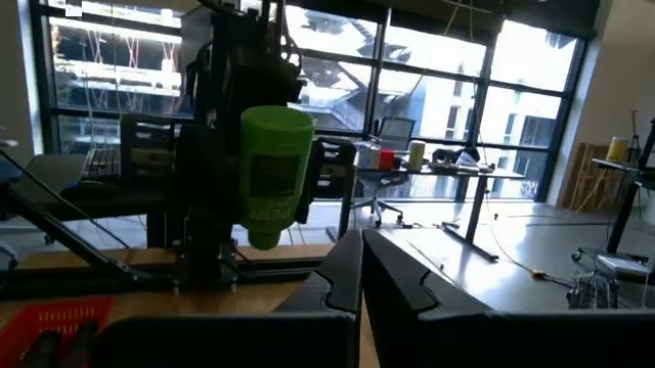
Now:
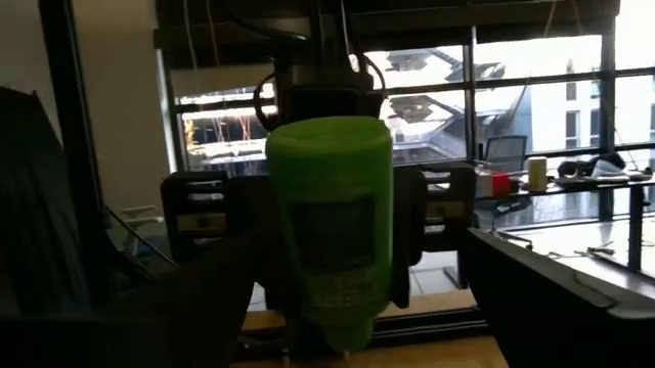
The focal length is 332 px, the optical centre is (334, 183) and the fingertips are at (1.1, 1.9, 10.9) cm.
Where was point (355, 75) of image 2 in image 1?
[287, 65]
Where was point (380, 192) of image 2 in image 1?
[303, 155]
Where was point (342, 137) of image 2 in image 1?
[287, 122]
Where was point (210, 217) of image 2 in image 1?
[160, 153]
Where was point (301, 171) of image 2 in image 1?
[262, 137]
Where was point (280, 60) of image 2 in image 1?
[221, 31]
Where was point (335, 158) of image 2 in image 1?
[282, 134]
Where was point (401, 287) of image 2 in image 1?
[302, 213]
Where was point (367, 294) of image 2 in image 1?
[284, 213]
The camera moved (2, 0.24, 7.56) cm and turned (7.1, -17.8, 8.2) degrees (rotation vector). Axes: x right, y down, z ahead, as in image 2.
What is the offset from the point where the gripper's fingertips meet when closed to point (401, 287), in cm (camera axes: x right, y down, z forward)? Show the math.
In image 1: (302, 213)
Lens distortion: small
Without the rotation = (302, 213) rotated by (-7.1, 17.8, -8.2) degrees = (414, 253)
Parallax in y = 253 - 287 = -34 px
Pixels from centre = 253 - 183 = 70 px
Depth = (focal length * move down - pixels from centre * move ahead) / parallax = (332 * 0.24 - 70 * 7.56) / (-34) = (79.68 - 529.2) / (-34) = -449.52 / (-34) = 13.2 cm
Right of the camera = (x - centre x) * depth / focal length = (401 - 334) * 13.2 / 332 = 2.7 cm
Down from the camera = (y - centre y) * depth / focal length = (287 - 183) * 13.2 / 332 = 4.1 cm
Offset = (right, down, depth) - fingertips = (2.7, 4.1, 13.2) - (1.1, 1.9, 10.9) = (1.6, 2.2, 2.3) cm
If I closed now, would that point be between the fingertips? no
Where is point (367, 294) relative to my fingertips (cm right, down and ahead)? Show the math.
In image 1: (284, 213)
Lens distortion: small
Without the rotation = (284, 213) rotated by (-7.1, 17.8, -8.2) degrees = (396, 255)
Parallax in y = 255 - 294 = -39 px
Pixels from centre = 255 - 183 = 72 px
Depth = (focal length * move down - pixels from centre * move ahead) / parallax = (332 * 0.24 - 72 * 7.56) / (-39) = (79.68 - 544.32) / (-39) = -464.64 / (-39) = 11.9 cm
Right of the camera = (x - centre x) * depth / focal length = (367 - 334) * 11.9 / 332 = 1.2 cm
Down from the camera = (y - centre y) * depth / focal length = (294 - 183) * 11.9 / 332 = 4.0 cm
Offset = (right, down, depth) - fingertips = (1.2, 4.0, 11.9) - (1.1, 1.9, 10.9) = (0.1, 2.1, 1.0) cm
If I closed now, would that point be between the fingertips? no
